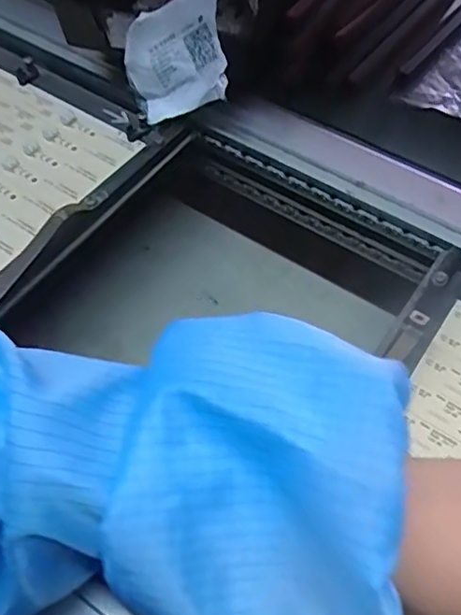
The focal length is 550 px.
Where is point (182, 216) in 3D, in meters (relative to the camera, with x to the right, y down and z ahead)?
(-0.043, -0.083, 0.513)

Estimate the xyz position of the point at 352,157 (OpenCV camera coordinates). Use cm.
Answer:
(8.8, -10.8, 40.1)

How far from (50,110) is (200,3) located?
156mm

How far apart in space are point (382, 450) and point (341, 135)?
1.005 ft

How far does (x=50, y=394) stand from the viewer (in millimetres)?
196

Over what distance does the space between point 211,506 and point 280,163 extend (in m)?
0.292

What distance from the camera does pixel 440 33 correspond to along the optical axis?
1.556ft

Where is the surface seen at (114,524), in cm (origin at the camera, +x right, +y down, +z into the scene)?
(-3.7, 6.9, 17.5)

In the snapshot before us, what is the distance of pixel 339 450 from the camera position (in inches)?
6.63

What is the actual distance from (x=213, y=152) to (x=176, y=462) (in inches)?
12.32

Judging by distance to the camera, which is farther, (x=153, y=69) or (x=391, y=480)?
(x=153, y=69)

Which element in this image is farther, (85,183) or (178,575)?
(85,183)

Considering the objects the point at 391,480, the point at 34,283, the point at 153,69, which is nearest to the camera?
the point at 391,480

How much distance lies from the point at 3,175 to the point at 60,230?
9.1cm

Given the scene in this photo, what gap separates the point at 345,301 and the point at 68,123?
0.269 m

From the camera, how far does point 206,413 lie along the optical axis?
0.604ft

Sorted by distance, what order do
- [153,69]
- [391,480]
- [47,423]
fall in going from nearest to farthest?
[391,480] < [47,423] < [153,69]

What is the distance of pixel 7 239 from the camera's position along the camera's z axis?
386 millimetres

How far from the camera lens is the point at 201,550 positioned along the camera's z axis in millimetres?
182

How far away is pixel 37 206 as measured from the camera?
0.406m

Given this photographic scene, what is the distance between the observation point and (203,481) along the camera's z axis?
18.4 centimetres

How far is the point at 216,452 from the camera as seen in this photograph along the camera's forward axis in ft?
0.609

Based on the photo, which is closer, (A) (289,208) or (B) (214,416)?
(B) (214,416)
